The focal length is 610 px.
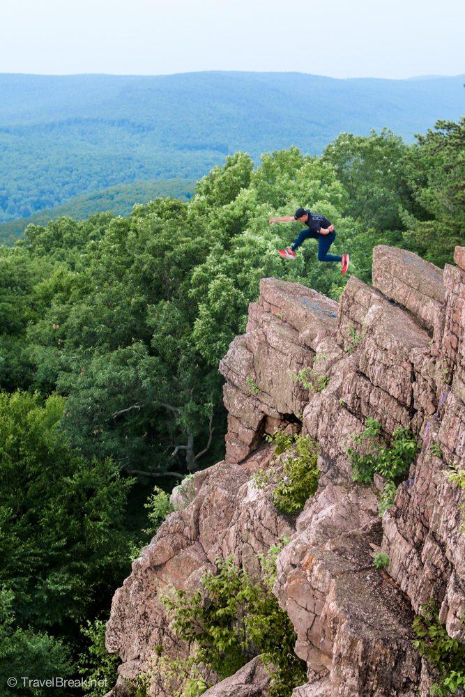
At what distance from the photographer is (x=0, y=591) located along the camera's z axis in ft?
66.2

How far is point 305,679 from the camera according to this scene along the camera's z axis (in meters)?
13.0

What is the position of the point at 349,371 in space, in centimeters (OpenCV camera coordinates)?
(299, 58, 1552)

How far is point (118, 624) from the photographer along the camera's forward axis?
64.7ft

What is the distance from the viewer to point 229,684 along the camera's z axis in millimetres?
13977

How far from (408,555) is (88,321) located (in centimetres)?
2319

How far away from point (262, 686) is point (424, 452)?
21.1 feet

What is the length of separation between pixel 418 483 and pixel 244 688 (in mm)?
6212

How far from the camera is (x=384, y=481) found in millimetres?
14203

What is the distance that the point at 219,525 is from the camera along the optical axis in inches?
728

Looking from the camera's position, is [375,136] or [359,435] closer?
[359,435]

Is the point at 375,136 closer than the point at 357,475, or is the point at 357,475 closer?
the point at 357,475

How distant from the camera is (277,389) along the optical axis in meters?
20.2

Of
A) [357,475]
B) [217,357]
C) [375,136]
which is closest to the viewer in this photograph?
[357,475]

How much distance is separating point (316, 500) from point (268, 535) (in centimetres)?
179

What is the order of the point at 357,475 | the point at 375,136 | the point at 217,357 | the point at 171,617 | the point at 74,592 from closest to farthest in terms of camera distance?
the point at 357,475
the point at 171,617
the point at 74,592
the point at 217,357
the point at 375,136

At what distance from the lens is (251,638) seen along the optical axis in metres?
14.5

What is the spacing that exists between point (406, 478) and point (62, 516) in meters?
15.6

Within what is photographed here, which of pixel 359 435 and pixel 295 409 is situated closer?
pixel 359 435

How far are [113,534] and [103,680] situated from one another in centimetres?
675

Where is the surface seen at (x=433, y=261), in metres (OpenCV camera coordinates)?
(11.22, -4.85, 34.03)

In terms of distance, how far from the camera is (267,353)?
20688mm

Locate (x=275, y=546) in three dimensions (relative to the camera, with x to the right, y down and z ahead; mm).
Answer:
(1021, 4763, 14625)
